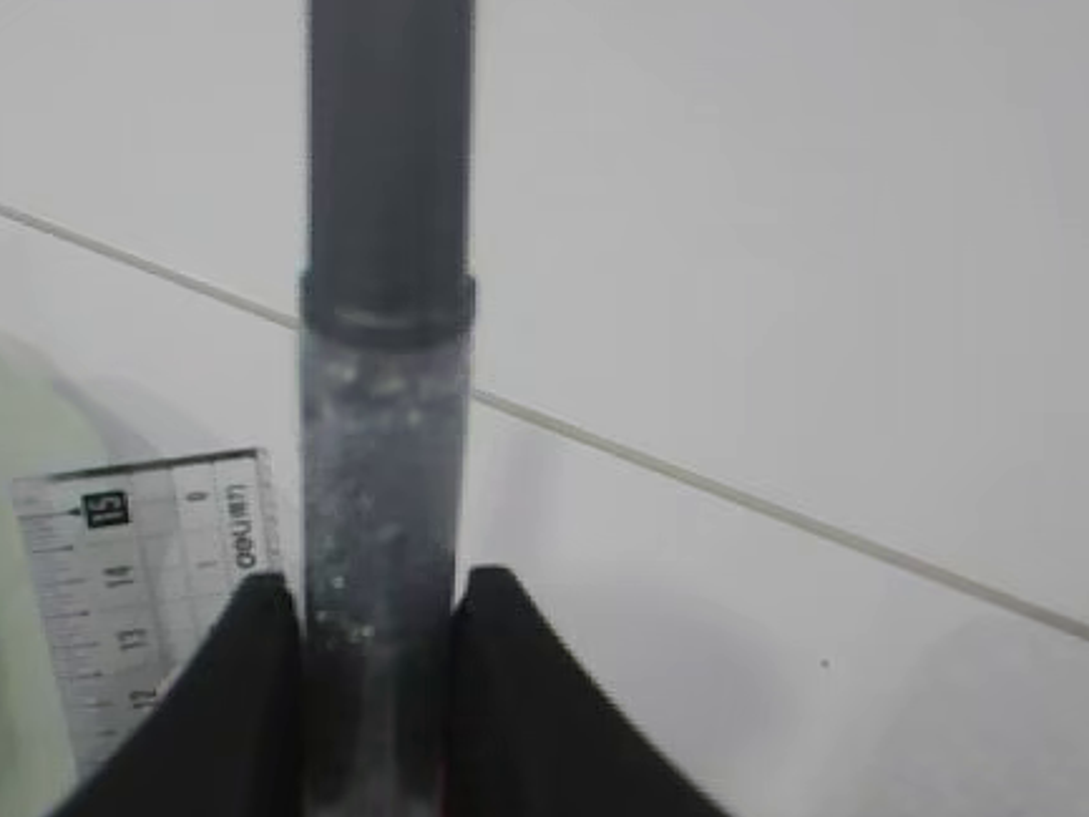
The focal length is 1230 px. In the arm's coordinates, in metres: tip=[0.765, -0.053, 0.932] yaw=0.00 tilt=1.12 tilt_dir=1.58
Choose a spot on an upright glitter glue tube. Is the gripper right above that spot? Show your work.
Upright glitter glue tube: at (388, 219)
Where the gripper would land: (367, 607)
Offset right in the picture ≈ 0.002 m
Offset up in the picture ≈ 0.007 m
Picture right, in the arm's axes = (cos(yaw), sin(yaw)) = (cos(0.00), sin(0.00)) = (1.000, 0.000)
Picture up, in the arm's axes = (-sin(yaw), cos(yaw)) = (0.000, 1.000)
Move = offset right × picture right + offset up × picture up = 0.002 × (1.000, 0.000) + 0.007 × (0.000, 1.000) = (0.002, 0.007) m
New position = tip + move = (0.765, -0.053) + (0.002, 0.007) = (0.767, -0.046) m
Length of the move = √(0.002² + 0.007²) = 0.007 m
Lined up (within 0.02 m)? 0.007 < 0.02, so yes
